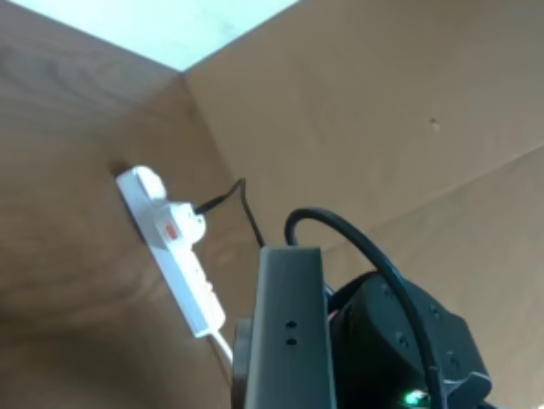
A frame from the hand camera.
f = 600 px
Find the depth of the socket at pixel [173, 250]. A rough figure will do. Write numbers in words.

Sixty-nine centimetres.

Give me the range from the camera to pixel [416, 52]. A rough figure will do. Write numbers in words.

One hundred one centimetres.

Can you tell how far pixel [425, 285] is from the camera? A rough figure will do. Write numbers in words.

One hundred centimetres.

